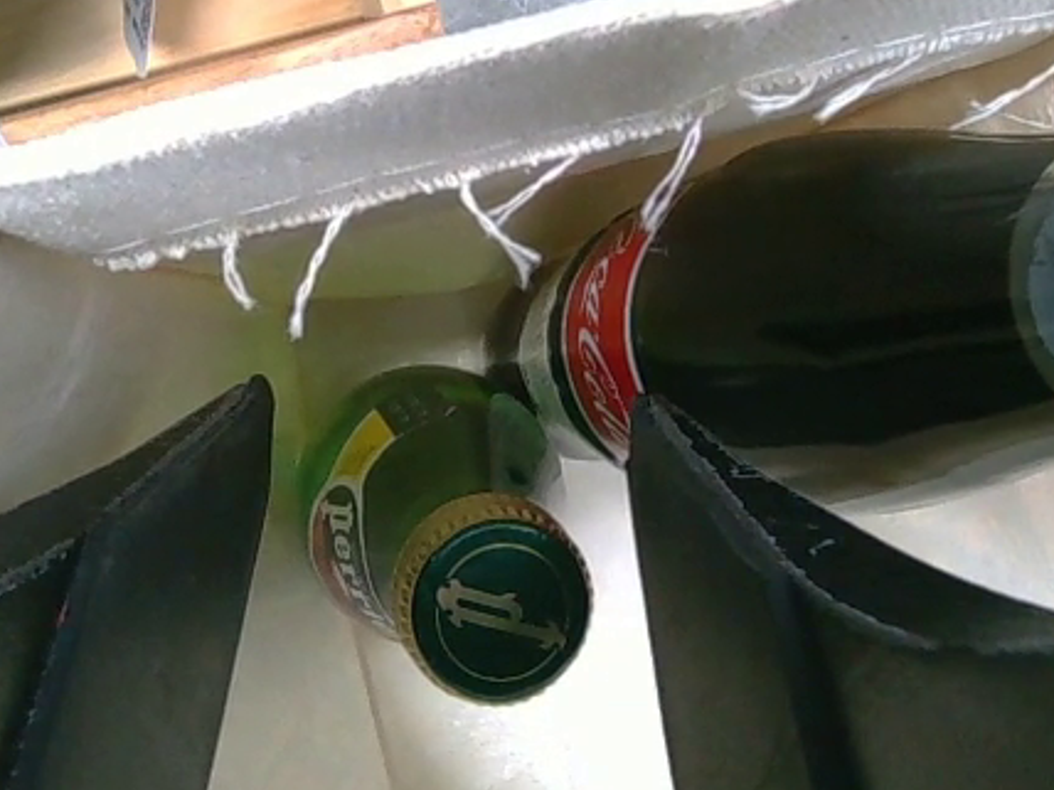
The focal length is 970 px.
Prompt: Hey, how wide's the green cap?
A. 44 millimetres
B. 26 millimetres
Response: B. 26 millimetres

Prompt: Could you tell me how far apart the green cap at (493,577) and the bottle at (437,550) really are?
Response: 9 millimetres

